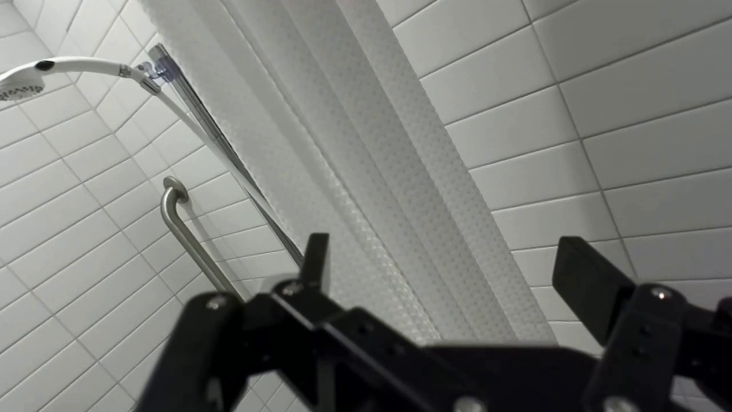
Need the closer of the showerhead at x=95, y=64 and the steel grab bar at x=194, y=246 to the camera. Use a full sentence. Out of the showerhead at x=95, y=64 and the steel grab bar at x=194, y=246, closest to the camera is the showerhead.
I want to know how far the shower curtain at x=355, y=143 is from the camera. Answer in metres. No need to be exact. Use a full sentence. The shower curtain at x=355, y=143 has a depth from the camera of 0.36 metres.
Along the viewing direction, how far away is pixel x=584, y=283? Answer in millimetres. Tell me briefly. Pixel x=584, y=283 appears at a camera distance of 140 millimetres.
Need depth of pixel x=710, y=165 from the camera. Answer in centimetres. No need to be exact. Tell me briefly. The depth of pixel x=710, y=165 is 45 centimetres.
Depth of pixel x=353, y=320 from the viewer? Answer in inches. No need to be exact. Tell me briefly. Pixel x=353, y=320 appears at a camera distance of 4 inches.
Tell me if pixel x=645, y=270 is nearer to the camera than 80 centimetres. Yes
